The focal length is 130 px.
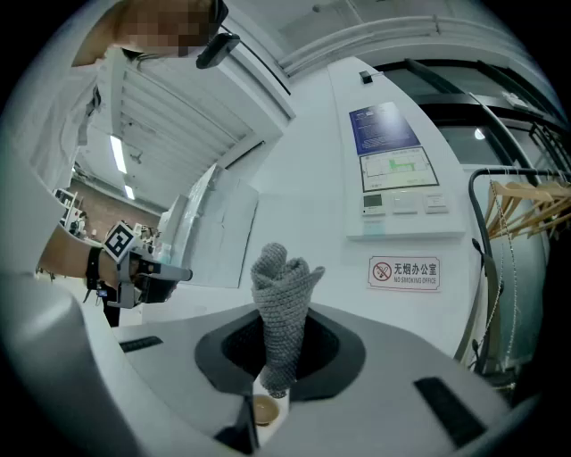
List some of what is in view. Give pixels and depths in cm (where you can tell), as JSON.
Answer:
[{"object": "bowl", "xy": [265, 411]}, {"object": "grey knitted cloth", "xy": [283, 309], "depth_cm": 6.6}]

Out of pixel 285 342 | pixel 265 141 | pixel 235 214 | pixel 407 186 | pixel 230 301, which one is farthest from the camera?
pixel 265 141

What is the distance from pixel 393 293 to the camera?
0.349 metres

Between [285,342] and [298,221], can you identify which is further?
[298,221]

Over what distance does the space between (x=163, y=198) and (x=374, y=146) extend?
3742mm

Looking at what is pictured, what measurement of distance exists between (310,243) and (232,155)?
1.655 metres

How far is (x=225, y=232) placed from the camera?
726 millimetres

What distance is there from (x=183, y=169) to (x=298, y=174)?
2.202 meters

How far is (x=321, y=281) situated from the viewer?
513 mm

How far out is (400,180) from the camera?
0.402 meters

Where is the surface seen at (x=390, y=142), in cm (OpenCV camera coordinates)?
(48.3, -40.4, 46.2)

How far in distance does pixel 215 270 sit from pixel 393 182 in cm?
91.9

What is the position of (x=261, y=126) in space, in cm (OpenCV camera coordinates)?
(-22.6, -97.5, 107.3)

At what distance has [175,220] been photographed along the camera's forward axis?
2.501ft

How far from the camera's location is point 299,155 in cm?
87.8

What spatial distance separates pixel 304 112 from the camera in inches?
43.31

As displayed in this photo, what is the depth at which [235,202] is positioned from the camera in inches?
30.96

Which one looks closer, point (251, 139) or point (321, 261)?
point (321, 261)
